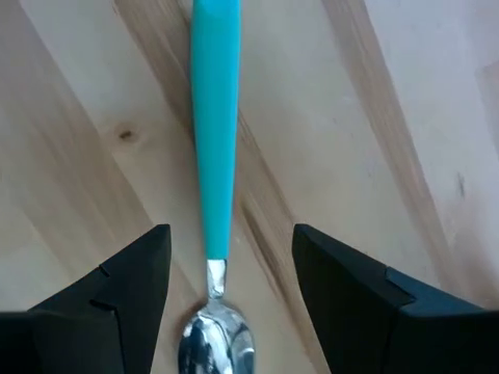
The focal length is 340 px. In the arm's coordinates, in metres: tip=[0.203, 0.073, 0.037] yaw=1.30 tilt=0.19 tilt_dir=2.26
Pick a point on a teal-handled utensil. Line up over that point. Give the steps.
Teal-handled utensil: pixel (215, 351)
Going straight down, the gripper lands at: (223, 211)
Error right in the image ~ -0.002 m
Error up in the image ~ -0.070 m
Image right, in the arm's axes = (cos(yaw), sin(yaw)) = (cos(1.30), sin(1.30)) = (0.267, 0.964)
Image up, in the arm's axes = (-sin(yaw), cos(yaw)) = (-0.964, 0.267)
Move = error right * image right + error up * image up = -0.002 * (0.267, 0.964) + (-0.070) * (-0.964, 0.267) = (0.067, -0.021) m
Goal = tip + move = (0.203, 0.073) + (0.067, -0.021) = (0.270, 0.052) m
Length of the move = sqrt(0.067**2 + (-0.021)**2) = 0.070 m
Lined up before the move (within 0.02 m)? 0.070 >= 0.02, so no
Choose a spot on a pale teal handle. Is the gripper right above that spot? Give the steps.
Pale teal handle: pixel (215, 19)
Going straight down, the gripper lands at: (223, 211)
Error right in the image ~ -0.005 m
Error up in the image ~ 0.077 m
Image right, in the arm's axes = (cos(yaw), sin(yaw)) = (cos(1.30), sin(1.30)) = (0.267, 0.964)
Image up, in the arm's axes = (-sin(yaw), cos(yaw)) = (-0.964, 0.267)
Move = error right * image right + error up * image up = -0.005 * (0.267, 0.964) + 0.077 * (-0.964, 0.267) = (-0.076, 0.016) m
Goal = tip + move = (0.203, 0.073) + (-0.076, 0.016) = (0.127, 0.089) m
Length of the move = sqrt((-0.076)**2 + 0.016**2) = 0.078 m
Lined up (within 0.02 m)? 0.078 >= 0.02, so no
